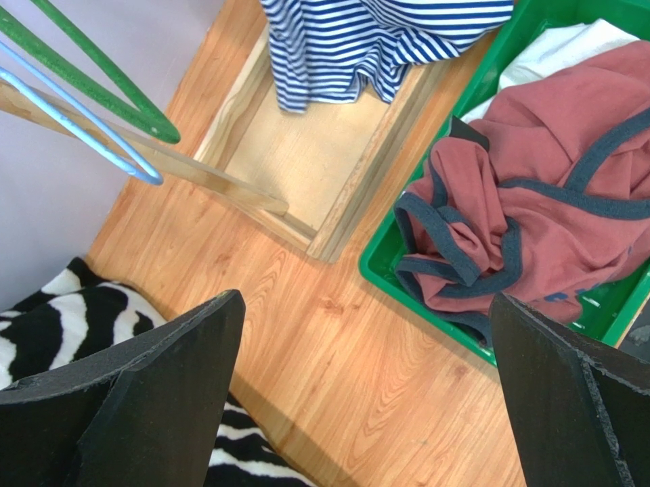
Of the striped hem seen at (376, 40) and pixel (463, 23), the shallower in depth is pixel (463, 23).
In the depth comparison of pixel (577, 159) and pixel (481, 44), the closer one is pixel (577, 159).
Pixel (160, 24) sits 66 cm from the camera.
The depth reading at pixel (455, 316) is 40 cm.
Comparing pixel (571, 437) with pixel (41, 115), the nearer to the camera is pixel (571, 437).
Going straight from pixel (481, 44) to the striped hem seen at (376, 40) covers 13 cm.
